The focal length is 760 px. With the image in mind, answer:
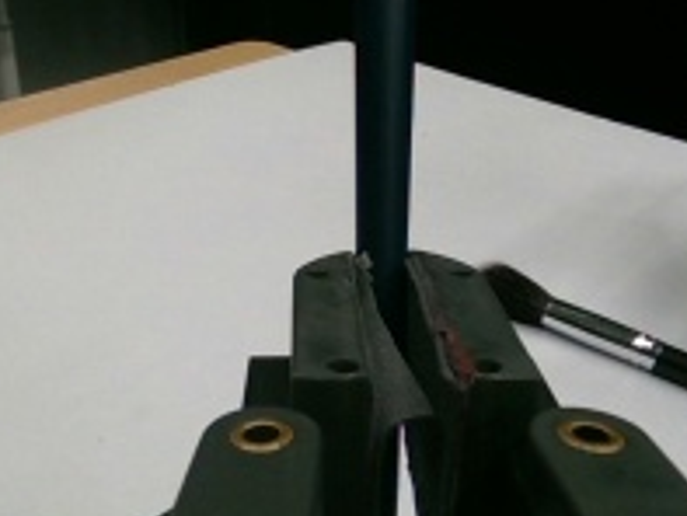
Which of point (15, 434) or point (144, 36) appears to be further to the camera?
point (144, 36)

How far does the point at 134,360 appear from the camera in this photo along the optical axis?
27.6 centimetres

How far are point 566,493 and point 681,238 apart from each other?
1.224 feet

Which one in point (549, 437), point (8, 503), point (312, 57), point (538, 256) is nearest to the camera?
point (549, 437)

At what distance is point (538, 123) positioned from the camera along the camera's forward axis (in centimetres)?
53.1

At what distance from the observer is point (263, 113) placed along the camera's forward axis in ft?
1.65

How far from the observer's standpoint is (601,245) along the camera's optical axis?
38.5 centimetres

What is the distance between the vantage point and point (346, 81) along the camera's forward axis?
1.885 ft

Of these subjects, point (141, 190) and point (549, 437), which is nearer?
point (549, 437)

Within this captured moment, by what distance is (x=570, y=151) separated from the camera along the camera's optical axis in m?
0.49

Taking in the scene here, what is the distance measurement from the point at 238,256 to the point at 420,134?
0.641 feet

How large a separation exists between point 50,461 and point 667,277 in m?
0.28

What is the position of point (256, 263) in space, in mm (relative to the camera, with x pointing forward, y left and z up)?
(343, 40, -2)

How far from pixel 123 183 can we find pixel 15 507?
21.8cm

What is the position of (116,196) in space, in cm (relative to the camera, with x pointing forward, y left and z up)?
(38.3, 11.6, 3.1)

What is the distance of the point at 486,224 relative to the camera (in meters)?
0.39

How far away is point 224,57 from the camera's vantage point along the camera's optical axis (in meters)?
0.67

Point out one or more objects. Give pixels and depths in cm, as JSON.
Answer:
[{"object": "pencil", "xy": [381, 74], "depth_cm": 8.4}]
